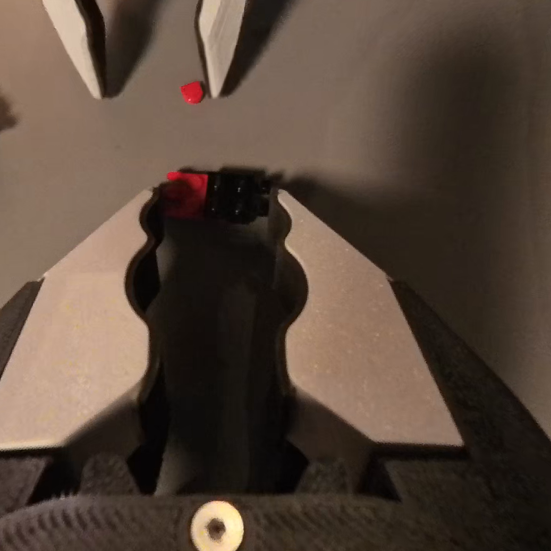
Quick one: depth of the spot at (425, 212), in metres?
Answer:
Around 0.162 m.
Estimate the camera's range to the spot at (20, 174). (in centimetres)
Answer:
It's about 14.3 cm away.
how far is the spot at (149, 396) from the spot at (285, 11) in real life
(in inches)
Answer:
Around 6.6 in.
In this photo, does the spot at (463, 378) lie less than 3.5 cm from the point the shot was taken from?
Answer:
No
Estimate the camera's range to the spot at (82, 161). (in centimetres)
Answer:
14.7 cm or so.
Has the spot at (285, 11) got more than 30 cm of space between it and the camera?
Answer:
No
